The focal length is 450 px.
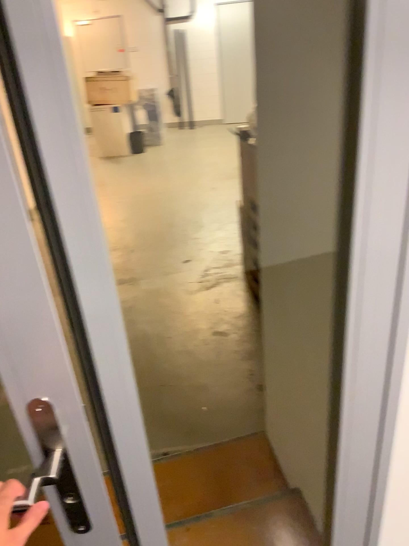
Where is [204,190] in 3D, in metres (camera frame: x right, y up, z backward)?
(0.01, 0.51, -2.97)

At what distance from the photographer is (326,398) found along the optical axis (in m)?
1.23

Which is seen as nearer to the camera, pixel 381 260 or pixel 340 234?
pixel 381 260

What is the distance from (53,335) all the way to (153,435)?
75.4 inches

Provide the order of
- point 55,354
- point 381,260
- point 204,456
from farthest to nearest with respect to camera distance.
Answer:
point 204,456, point 381,260, point 55,354

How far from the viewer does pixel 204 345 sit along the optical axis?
3.01 meters

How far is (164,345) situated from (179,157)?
1.25 metres

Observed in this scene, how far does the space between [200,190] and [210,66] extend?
75cm

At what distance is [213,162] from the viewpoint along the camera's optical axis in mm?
2883

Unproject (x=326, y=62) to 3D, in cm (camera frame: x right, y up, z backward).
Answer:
(24, 41, -90)

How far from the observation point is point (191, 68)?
8.65 feet

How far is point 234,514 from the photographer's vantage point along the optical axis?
5.56ft

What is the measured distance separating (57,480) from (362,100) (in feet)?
2.39

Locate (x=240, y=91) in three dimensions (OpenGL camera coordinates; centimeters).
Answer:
(22, 104, -270)

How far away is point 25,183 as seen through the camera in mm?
532

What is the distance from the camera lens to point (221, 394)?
2.62m

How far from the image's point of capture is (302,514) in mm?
1658

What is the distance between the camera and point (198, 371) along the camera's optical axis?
2799 mm

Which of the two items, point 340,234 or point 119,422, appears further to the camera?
point 340,234

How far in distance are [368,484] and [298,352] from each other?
17.0 inches

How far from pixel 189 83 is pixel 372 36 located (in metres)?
2.18

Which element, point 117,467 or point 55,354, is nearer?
point 55,354

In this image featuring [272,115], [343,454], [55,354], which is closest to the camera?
[55,354]
